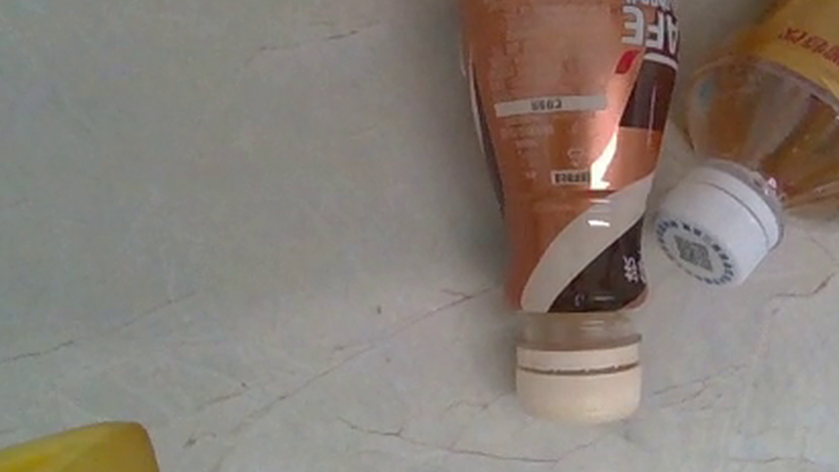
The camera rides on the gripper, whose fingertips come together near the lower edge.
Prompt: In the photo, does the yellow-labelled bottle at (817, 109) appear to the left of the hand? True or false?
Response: false

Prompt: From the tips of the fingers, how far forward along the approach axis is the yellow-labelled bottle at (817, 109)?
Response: 12.4 cm

